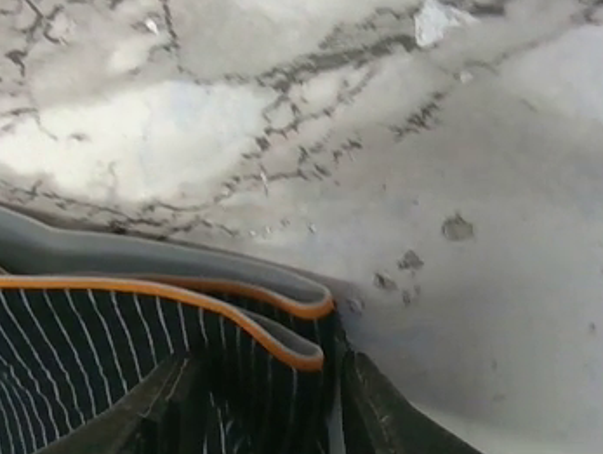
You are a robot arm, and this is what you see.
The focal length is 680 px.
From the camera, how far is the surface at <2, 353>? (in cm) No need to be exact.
17
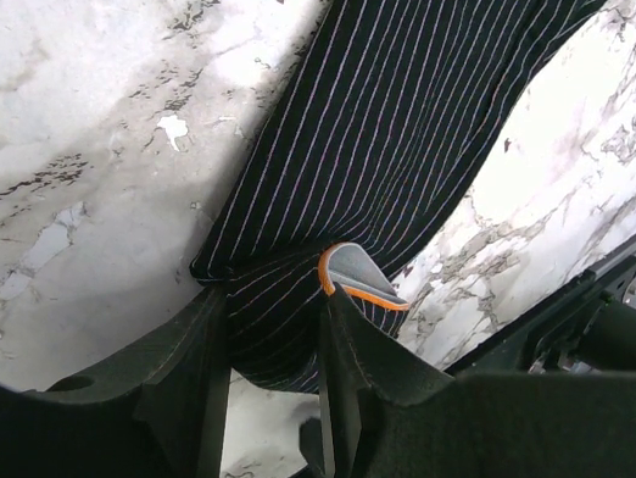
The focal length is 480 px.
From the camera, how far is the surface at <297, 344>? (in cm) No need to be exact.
14
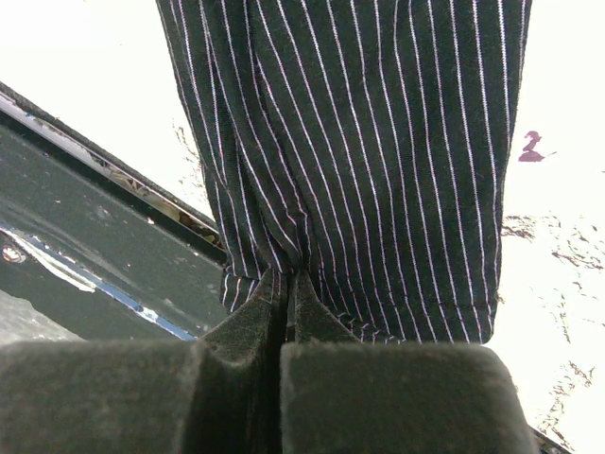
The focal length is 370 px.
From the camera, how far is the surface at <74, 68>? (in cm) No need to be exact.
13
